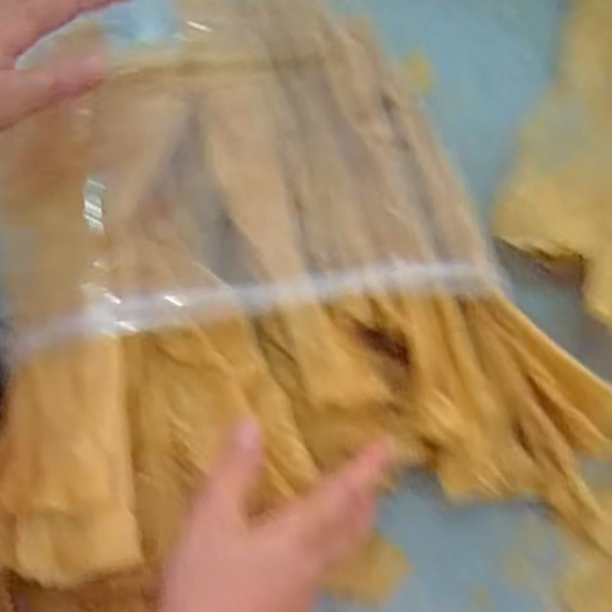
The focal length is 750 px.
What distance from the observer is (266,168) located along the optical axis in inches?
19.94

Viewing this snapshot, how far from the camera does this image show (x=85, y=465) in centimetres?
37.9

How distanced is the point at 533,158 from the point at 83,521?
0.458 m

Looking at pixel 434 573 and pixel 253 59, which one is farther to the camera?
pixel 434 573

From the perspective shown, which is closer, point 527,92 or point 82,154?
point 82,154

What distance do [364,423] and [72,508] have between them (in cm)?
17.9

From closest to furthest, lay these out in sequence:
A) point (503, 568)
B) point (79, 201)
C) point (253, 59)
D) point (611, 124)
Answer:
point (79, 201) → point (253, 59) → point (503, 568) → point (611, 124)

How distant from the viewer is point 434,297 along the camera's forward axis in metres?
0.466

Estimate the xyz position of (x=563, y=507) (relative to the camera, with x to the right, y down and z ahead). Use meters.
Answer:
(0.180, 0.141, 0.532)

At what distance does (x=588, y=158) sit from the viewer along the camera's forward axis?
0.611 metres

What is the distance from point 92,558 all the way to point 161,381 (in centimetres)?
11.3

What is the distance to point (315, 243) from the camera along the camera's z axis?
0.500m

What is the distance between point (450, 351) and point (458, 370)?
1.5 cm

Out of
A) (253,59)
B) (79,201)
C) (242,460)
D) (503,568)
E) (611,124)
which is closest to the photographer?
(242,460)

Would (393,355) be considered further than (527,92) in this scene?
No

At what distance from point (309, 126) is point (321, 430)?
204 millimetres

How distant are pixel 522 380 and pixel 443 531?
13.4cm

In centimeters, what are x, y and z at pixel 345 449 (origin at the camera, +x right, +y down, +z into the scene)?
(2.4, 8.9, 46.1)

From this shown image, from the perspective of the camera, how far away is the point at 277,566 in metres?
0.351

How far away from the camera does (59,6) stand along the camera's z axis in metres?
0.408

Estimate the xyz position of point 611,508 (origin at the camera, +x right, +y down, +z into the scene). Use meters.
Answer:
(0.219, 0.146, 0.548)

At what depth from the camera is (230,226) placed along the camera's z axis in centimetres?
49.0

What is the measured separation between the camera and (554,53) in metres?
0.659
